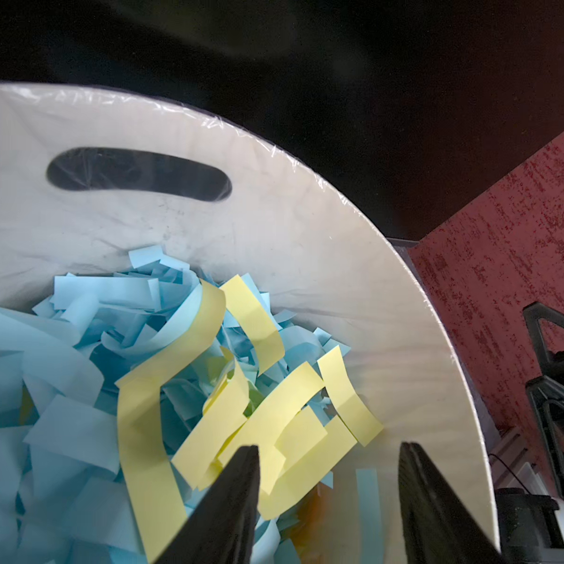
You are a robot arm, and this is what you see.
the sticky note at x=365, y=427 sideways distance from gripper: right by 1.0 inches
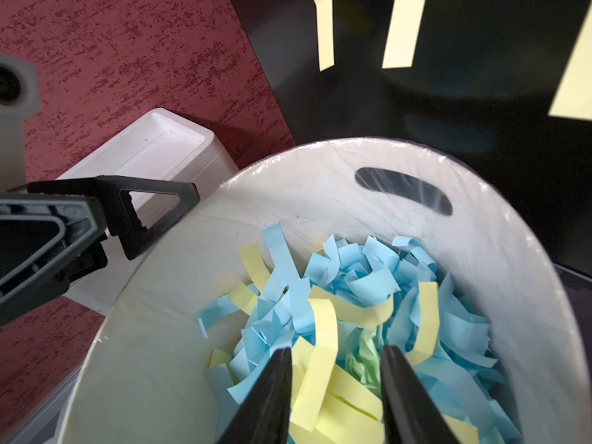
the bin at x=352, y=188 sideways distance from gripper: right by 0.6 inches
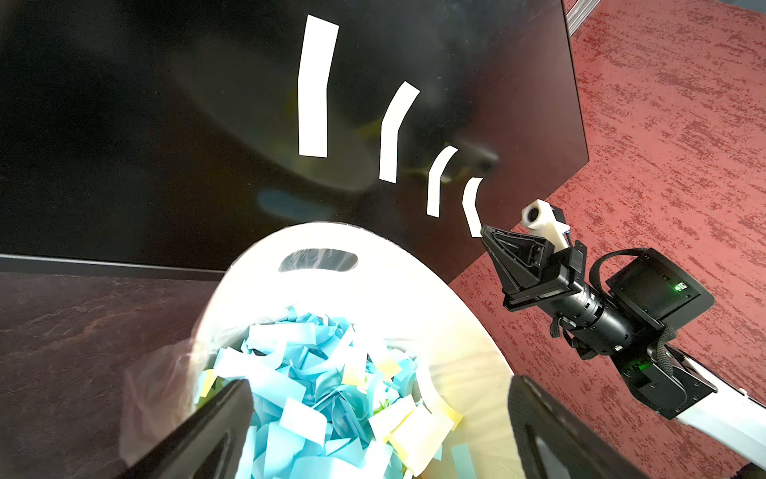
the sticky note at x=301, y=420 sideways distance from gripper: left by 2.1 inches
